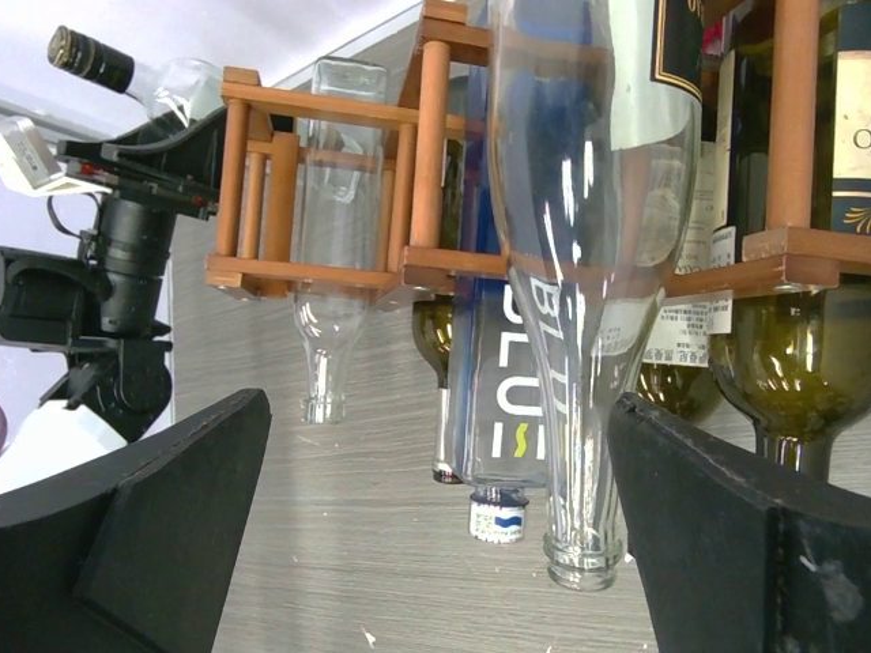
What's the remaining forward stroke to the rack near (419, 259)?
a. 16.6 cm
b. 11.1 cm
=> b. 11.1 cm
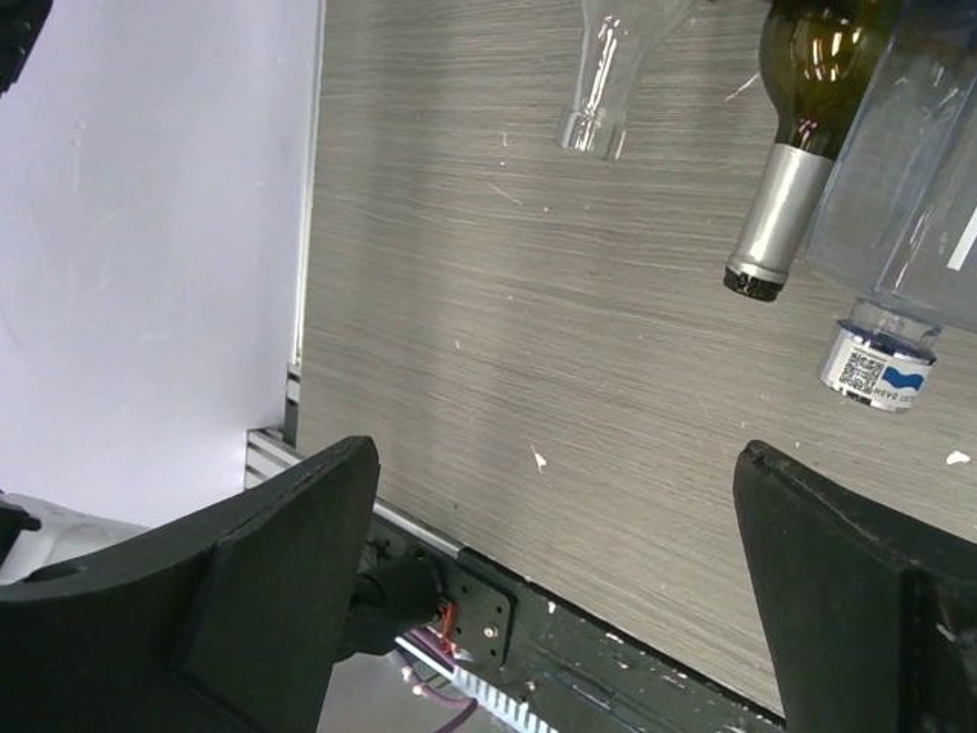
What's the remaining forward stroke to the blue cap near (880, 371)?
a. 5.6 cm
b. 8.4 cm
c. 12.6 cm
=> a. 5.6 cm
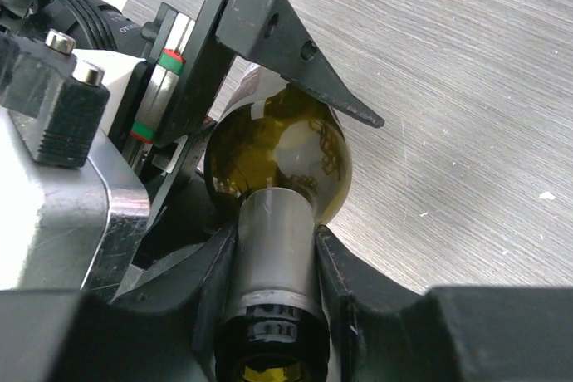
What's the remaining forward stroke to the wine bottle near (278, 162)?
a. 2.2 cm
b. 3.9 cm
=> a. 2.2 cm
